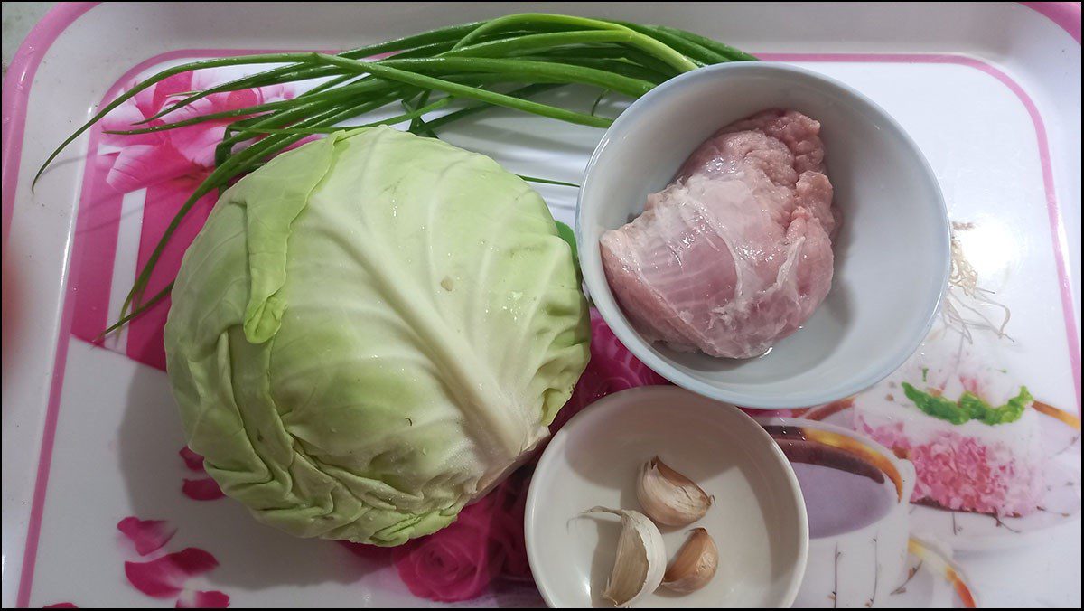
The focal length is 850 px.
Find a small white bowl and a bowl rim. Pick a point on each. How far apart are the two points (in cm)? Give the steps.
Small white bowl: pixel (862, 248), depth ~ 35.6 cm
Bowl rim: pixel (662, 361), depth ~ 32.1 cm
Gap in the image plane ~ 10.0 cm
Depth gap = 35.6 - 32.1 = 3.5 cm
Total distance = sqrt(gap in the image plane**2 + depth gap**2) = sqrt(10.0**2 + 3.5**2) = 10.6 cm
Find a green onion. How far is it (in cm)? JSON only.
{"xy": [415, 89], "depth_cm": 41.3}
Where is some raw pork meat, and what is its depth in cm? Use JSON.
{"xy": [731, 242], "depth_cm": 32.8}
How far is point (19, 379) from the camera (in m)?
0.401
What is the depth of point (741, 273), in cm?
32.5
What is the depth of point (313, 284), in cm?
28.8
